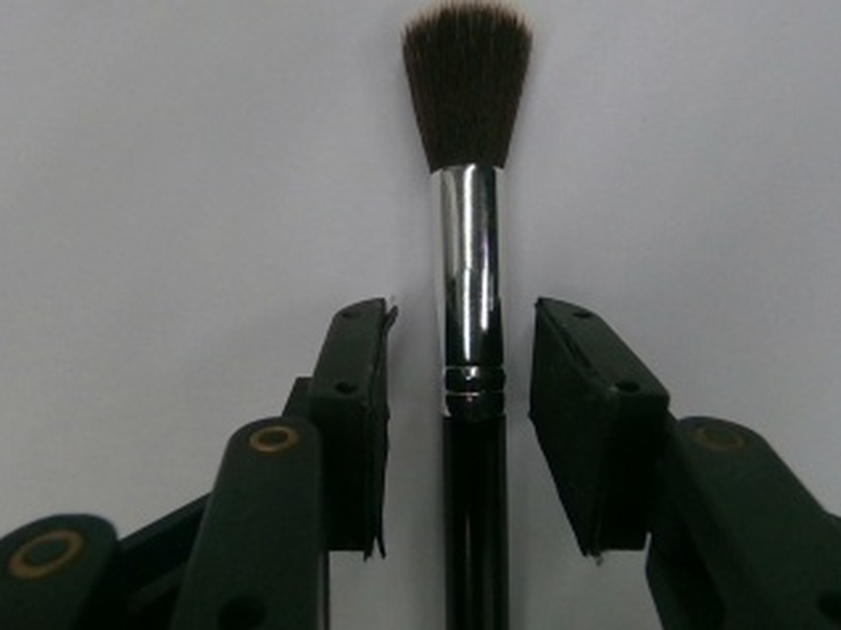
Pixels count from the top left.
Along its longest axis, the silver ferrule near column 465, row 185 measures 4.0cm.
